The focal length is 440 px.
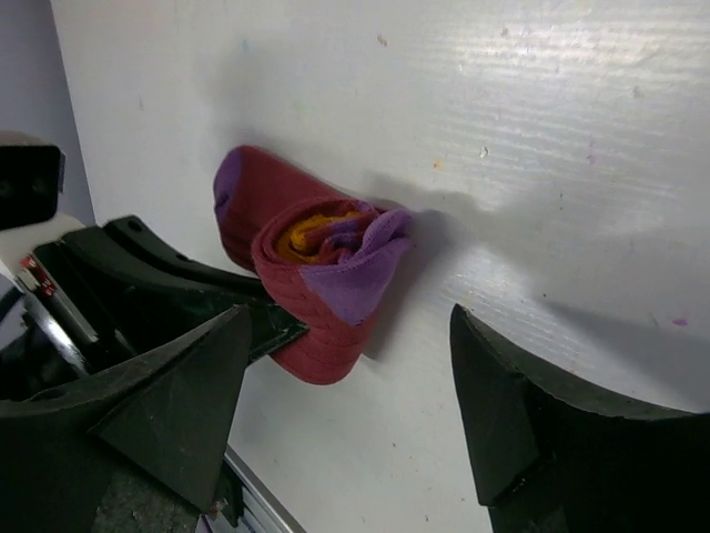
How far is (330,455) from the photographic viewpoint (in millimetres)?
295

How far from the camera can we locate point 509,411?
86 millimetres

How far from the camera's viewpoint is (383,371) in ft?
0.759

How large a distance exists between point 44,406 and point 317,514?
1.034 feet

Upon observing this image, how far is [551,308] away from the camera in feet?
0.509

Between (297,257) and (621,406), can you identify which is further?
(297,257)

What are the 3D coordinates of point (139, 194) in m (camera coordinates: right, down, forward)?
(-0.226, -0.070, 0.435)

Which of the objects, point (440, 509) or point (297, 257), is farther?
point (440, 509)

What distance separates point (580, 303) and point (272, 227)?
125mm

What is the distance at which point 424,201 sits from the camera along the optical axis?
0.603 ft

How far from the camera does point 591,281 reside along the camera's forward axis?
0.143 meters

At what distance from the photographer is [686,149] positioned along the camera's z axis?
11.6 centimetres

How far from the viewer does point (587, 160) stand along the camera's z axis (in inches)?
5.29

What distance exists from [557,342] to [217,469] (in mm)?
120

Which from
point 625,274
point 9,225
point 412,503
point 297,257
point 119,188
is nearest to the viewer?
point 625,274

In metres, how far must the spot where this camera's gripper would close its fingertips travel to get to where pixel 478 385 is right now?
0.054

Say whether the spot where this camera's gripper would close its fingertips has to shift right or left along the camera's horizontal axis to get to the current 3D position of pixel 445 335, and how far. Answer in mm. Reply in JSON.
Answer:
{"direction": "right", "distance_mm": 42}

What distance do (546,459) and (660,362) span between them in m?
0.091

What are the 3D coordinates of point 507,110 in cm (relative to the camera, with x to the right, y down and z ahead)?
(4.9, -5.3, 14.8)

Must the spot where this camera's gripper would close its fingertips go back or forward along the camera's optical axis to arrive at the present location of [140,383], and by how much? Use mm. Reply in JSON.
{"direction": "back", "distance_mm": 68}

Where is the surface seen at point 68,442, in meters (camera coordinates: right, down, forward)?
(-0.041, 0.024, 0.059)

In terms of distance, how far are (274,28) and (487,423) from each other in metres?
0.214

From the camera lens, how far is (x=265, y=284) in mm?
187

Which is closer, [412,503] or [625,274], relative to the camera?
[625,274]

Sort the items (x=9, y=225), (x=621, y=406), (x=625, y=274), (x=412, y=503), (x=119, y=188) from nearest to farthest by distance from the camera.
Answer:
1. (x=621, y=406)
2. (x=625, y=274)
3. (x=9, y=225)
4. (x=412, y=503)
5. (x=119, y=188)

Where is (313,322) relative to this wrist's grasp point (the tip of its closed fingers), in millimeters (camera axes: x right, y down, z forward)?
(-17, 7, 43)

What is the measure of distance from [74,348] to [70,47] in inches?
17.04
